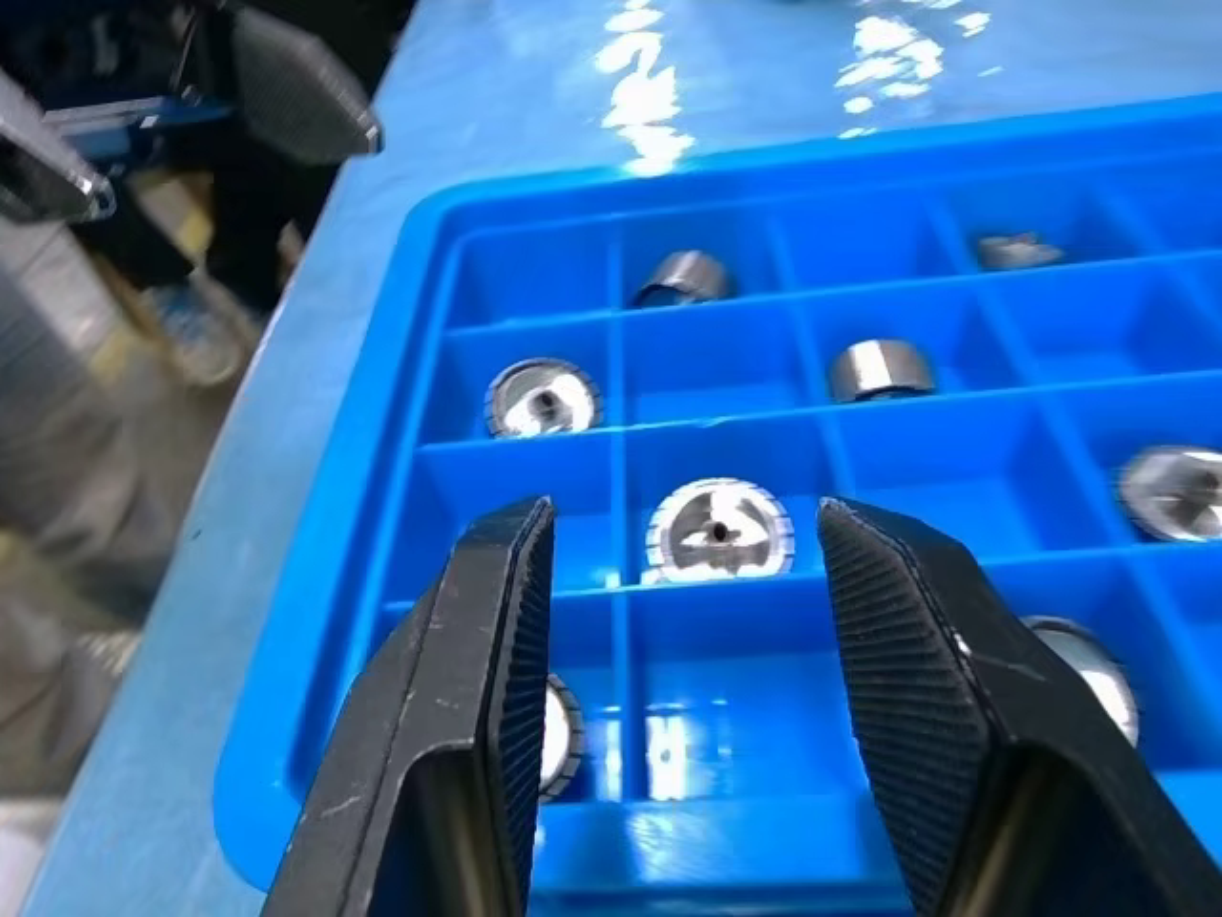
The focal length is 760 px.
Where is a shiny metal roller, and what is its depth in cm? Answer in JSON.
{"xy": [871, 371], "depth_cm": 19.9}
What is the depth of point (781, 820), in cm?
10.9
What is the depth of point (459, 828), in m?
0.063
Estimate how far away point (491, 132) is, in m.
0.402
